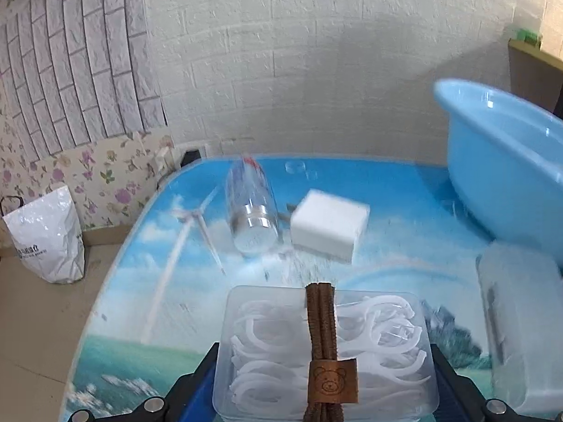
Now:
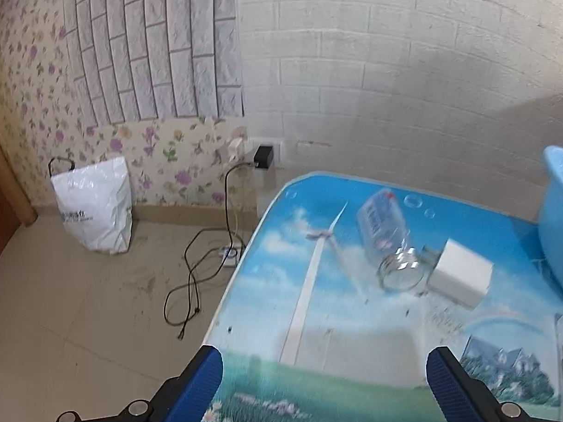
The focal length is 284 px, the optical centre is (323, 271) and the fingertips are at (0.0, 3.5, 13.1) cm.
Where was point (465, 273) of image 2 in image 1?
[328, 222]
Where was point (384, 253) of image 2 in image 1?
[232, 218]
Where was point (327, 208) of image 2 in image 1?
[201, 190]
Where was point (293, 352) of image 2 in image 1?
[149, 331]
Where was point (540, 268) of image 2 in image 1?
[454, 209]
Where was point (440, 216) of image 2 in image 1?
[325, 175]
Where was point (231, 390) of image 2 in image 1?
[100, 373]
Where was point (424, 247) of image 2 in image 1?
[287, 205]
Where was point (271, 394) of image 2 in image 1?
[129, 373]
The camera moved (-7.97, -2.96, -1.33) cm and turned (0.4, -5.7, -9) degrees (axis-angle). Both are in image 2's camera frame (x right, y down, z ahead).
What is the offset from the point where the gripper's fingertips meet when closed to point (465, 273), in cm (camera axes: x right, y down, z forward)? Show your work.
Match in image 1: (328, 222)
Lens distortion: too large to triangulate
Depth by eye ≈ 19.2 cm
Right of the camera ≈ 10.5 cm
Down from the camera ≈ 0.2 cm
From the fingertips = (right, down, depth) − fingertips = (10.5, 0.2, 19.2) − (0.0, 3.5, 13.1) = (10.5, -3.3, 6.1) cm
Is that point where the fingertips would close? no
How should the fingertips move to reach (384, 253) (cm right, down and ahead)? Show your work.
Match in image 1: (232, 218)
Lens distortion: small
Without the rotation = (232, 218) rotated by (-0.4, 5.7, 9) degrees = (271, 210)
Parallax in x = 271 − 384 = -113 px
Pixels from centre = 271 − 323 = -52 px
Depth = (focal length × move right − pixels from centre × move ahead) / parallax = (284 × (-7.97) − (-52) × (-1.33)) / (-113) = (-2263.48 − 69.16) / (-113) = -2332.64 / (-113) = 20.6 cm
Right of the camera = (x − centre x) × depth / focal length = (384 − 323) × 20.6 / 284 = 4.4 cm
Down from the camera = (y − centre y) × depth / focal length = (253 − 271) × 20.6 / 284 = -1.3 cm
From the fingertips = (right, down, depth) − fingertips = (4.4, -1.3, 20.6) − (0.0, 3.5, 13.1) = (4.4, -4.8, 7.5) cm
Is that point where the fingertips would close? no
